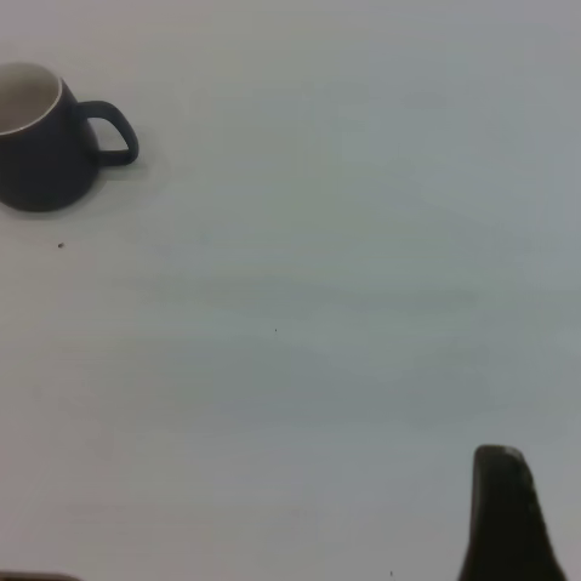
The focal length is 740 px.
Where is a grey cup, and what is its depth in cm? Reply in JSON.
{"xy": [34, 144], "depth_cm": 53.1}
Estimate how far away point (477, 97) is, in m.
0.663
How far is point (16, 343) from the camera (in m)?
0.531
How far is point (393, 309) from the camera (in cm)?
54.6
